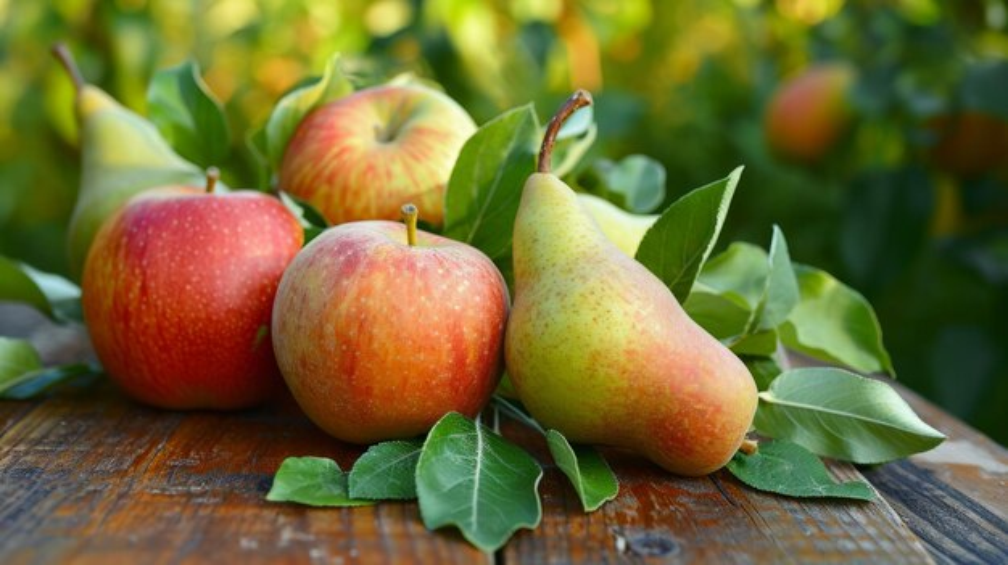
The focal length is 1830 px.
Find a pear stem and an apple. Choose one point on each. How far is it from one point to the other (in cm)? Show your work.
Pear stem: pixel (557, 123), depth ≈ 61.4 cm
Apple: pixel (388, 329), depth ≈ 58.2 cm
Offset in the image plane ≈ 8.7 cm
Depth offset = 61.4 - 58.2 = 3.2 cm
Distance = sqrt(offset in the image plane^2 + depth offset^2) = sqrt(8.7^2 + 3.2^2) = 9.3 cm
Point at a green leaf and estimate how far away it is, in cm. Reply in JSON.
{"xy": [842, 416], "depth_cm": 60.9}
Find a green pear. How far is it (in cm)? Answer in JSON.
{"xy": [612, 340], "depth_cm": 56.6}
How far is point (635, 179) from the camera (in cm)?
75.1
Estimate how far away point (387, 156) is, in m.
0.665
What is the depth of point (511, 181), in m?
0.649
